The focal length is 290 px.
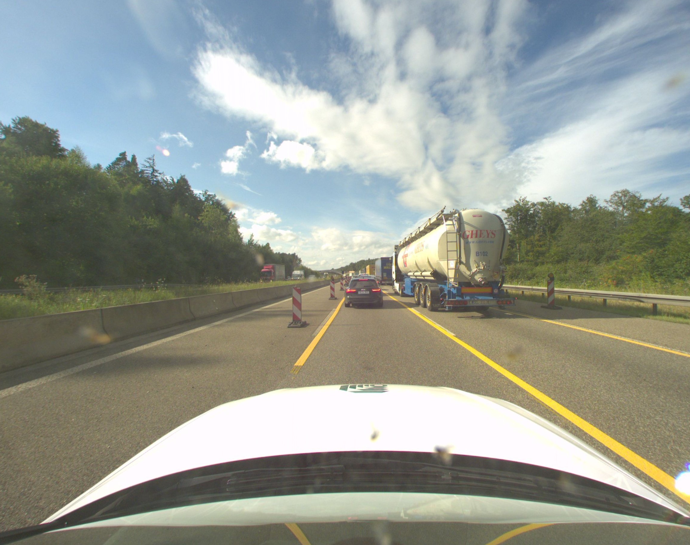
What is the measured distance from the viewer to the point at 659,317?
862 cm

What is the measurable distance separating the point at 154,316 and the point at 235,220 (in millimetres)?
61757

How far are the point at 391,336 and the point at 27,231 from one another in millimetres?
33620

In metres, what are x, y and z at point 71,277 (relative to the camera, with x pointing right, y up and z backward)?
(-27.16, -0.46, -30.53)

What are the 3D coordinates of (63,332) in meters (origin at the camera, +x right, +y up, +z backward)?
(-5.81, -1.22, -6.36)

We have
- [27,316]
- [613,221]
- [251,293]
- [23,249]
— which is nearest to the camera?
[27,316]

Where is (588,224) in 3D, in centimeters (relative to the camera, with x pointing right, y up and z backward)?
(5235, 1012, -6000)

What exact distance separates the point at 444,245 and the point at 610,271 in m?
23.5

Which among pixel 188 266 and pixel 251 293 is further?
pixel 188 266

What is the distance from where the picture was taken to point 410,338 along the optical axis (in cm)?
689

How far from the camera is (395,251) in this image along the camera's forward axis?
75.9 ft

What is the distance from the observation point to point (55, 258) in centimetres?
2894

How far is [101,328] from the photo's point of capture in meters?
7.26

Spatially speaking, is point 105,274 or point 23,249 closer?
point 23,249

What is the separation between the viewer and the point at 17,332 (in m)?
5.58

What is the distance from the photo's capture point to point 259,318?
35.5ft

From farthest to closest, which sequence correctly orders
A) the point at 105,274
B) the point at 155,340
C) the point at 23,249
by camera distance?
1. the point at 105,274
2. the point at 23,249
3. the point at 155,340

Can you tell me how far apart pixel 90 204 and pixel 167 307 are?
2922 cm

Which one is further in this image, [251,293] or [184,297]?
[251,293]

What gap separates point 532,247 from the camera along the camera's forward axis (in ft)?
233

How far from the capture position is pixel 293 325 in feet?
29.0

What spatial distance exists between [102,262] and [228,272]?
28.7 m

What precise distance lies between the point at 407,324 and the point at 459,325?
1.55 metres
